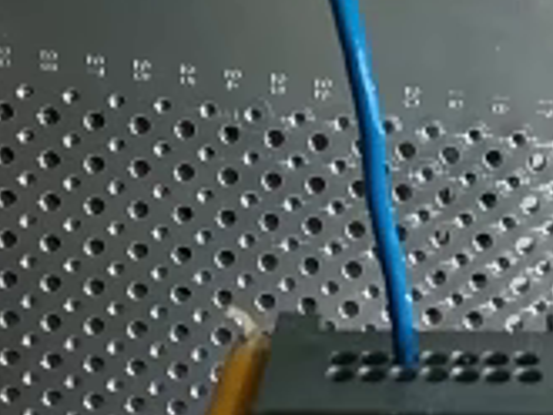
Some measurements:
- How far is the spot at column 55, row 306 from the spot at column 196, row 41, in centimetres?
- 14.5 centimetres.
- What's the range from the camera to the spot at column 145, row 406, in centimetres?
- 50.7 centimetres.
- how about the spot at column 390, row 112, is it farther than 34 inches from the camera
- No.
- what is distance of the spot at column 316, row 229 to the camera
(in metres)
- 0.474 metres.
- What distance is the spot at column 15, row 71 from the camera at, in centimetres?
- 46.7 centimetres.
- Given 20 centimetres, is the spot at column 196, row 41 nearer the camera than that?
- No.
